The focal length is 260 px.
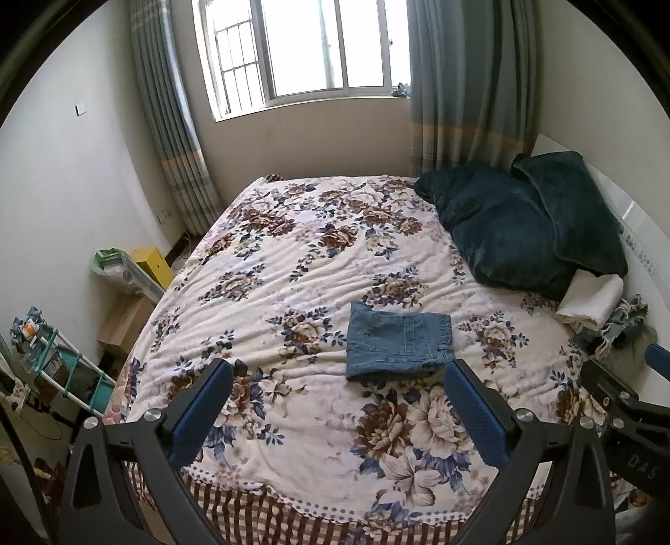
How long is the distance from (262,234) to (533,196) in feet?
3.963

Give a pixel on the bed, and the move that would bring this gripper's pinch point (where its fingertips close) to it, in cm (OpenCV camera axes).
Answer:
(293,268), offset (-16.4, -9.5, 83.1)

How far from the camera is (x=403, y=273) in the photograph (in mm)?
903

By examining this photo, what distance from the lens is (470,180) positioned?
1.074m

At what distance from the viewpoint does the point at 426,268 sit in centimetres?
91.1

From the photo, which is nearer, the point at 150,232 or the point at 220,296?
the point at 220,296

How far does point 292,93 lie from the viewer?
4.739 ft

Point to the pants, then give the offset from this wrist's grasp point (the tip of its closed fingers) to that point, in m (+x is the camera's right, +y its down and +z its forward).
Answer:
[400, 346], offset (0.173, 0.132, 0.536)

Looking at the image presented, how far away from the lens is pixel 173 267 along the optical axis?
1.896m

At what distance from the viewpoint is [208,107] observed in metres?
1.412

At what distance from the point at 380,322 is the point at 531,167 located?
3.407ft

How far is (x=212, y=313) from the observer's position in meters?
0.832

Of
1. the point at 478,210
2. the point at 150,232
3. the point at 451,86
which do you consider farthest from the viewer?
the point at 150,232

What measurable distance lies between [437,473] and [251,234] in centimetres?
116.7

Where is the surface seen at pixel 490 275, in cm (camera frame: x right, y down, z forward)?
(52.9, -3.0, 77.3)

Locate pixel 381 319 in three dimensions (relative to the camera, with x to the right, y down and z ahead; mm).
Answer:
(128, 100, 729)

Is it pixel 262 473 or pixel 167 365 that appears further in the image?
pixel 167 365

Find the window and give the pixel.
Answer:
[305,49]

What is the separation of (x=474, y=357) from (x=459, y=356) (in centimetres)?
4.7

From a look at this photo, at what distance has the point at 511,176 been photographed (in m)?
1.011
